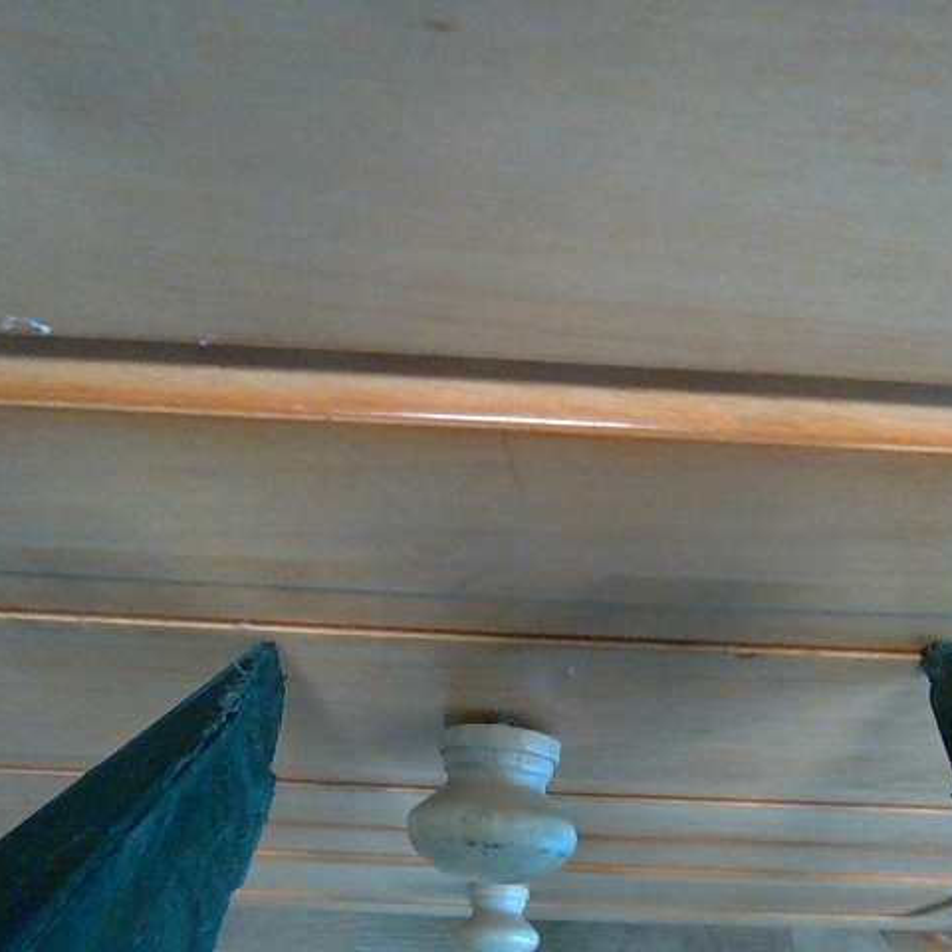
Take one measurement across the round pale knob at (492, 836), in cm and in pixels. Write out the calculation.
True size ≈ 2.2 cm
Endpoints: (415, 806), (561, 864)
Size in the image = √((561 - 415)² + (864 - 806)²) = 157 px
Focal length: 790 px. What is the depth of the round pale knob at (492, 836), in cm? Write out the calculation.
Depth = focal length · true size / size in the image = 790 · 2.2 / 157 = 11.1 cm
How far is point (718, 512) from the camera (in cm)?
7.4
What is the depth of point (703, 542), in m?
0.078
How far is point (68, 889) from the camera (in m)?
0.062
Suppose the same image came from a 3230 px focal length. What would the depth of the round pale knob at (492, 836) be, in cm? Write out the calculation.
Depth = focal length · true size / size in the image = 3230 · 2.2 / 157 = 45.3 cm
